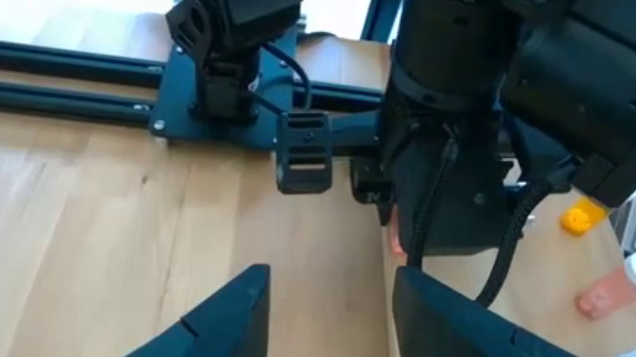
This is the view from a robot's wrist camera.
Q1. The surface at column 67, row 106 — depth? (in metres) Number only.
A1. 0.411

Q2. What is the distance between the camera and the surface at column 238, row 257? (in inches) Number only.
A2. 14.5

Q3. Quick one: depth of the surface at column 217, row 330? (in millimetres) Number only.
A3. 69

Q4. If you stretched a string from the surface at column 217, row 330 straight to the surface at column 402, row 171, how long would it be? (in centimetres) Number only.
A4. 20.1

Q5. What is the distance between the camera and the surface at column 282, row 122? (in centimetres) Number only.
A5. 30.8

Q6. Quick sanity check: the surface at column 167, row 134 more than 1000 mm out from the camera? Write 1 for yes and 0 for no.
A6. 0

